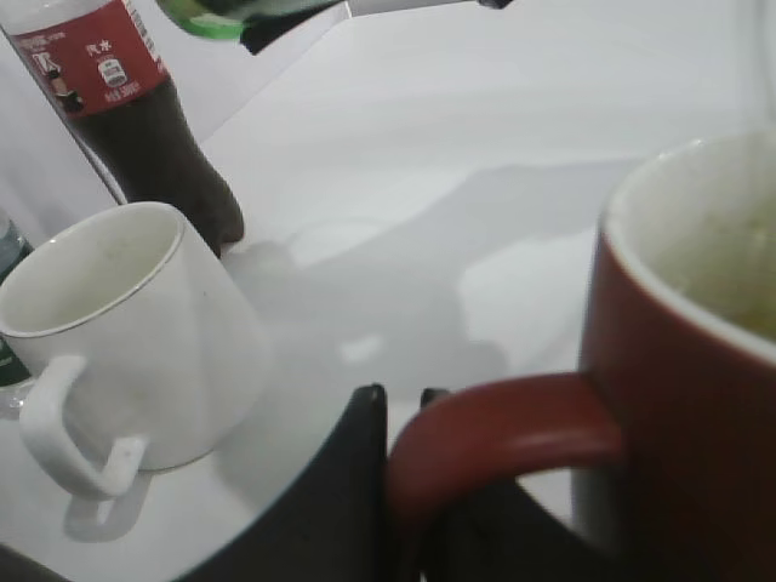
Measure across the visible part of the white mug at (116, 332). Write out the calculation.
Actual size ≈ 12.0 cm
Edge pixels: (66, 230), (182, 464)
Size in pixels = √((182 − 66)² + (464 − 230)²) = 261 px
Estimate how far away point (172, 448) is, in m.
0.257
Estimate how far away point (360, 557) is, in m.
0.065
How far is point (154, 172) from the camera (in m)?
0.350
